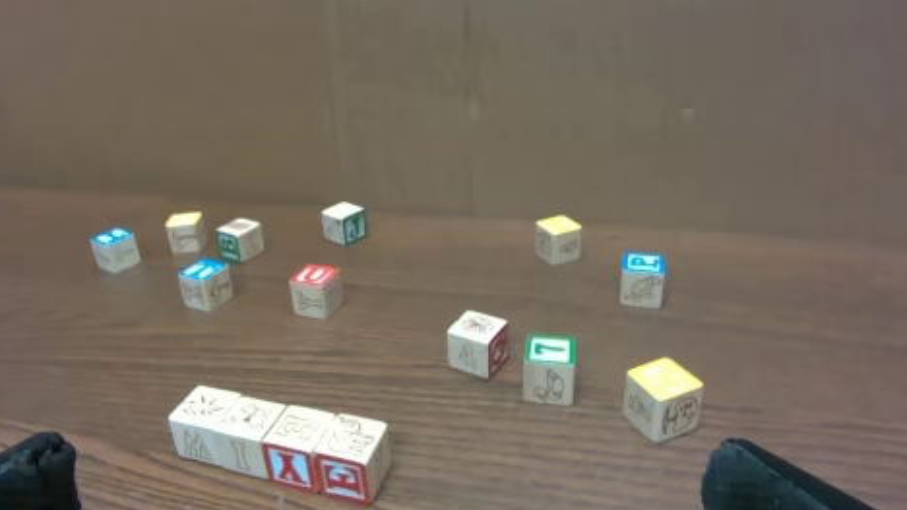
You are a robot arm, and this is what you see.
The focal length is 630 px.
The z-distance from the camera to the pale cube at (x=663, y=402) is 13.1 inches.
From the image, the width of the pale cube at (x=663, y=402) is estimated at 1.8 inches.
